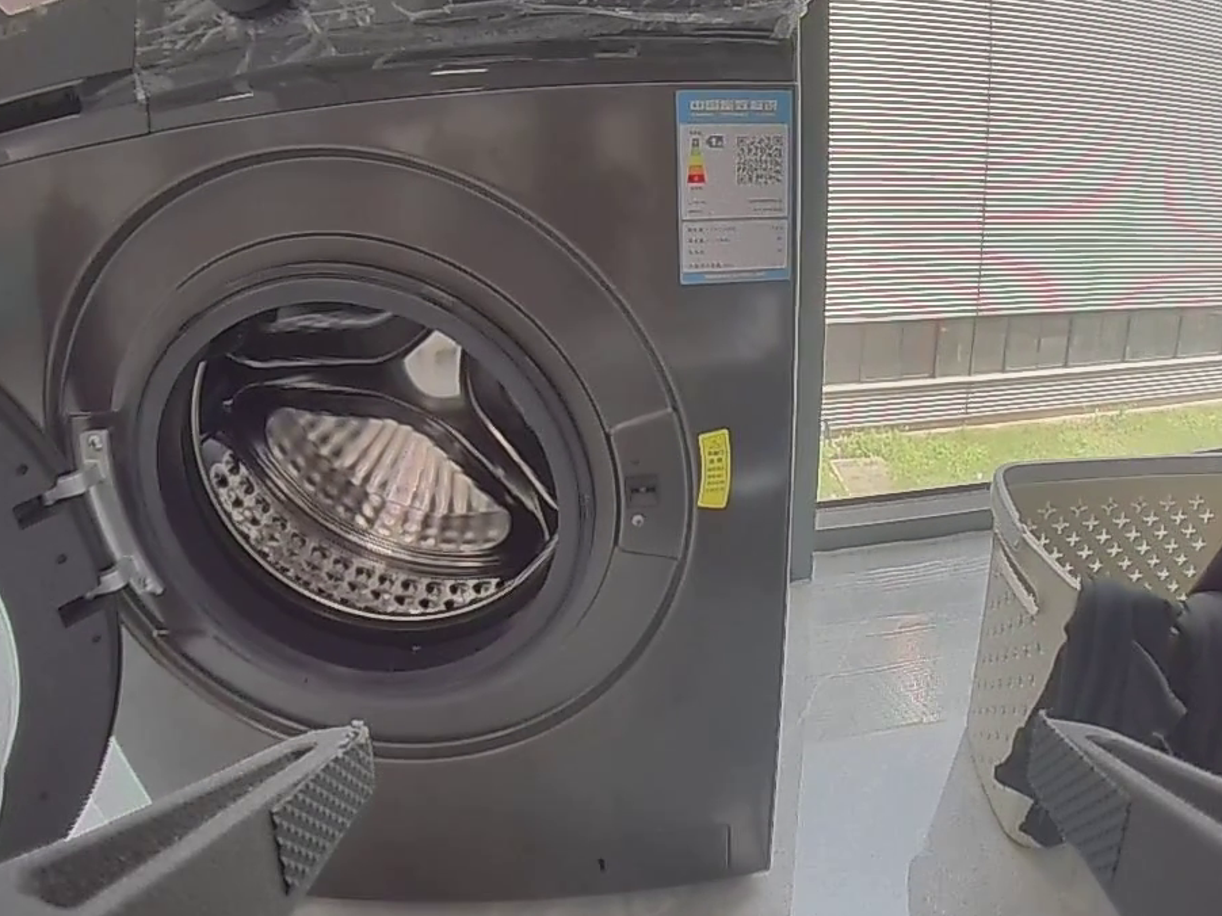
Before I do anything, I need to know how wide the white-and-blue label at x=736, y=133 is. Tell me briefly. It's about 6.5 cm across.
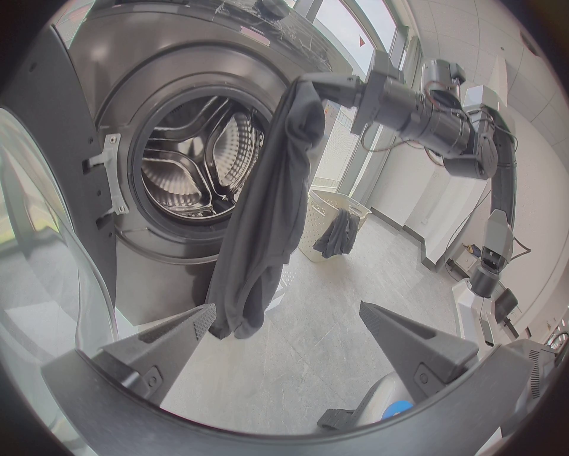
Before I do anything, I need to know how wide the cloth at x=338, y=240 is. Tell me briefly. It's about 26.4 cm across.
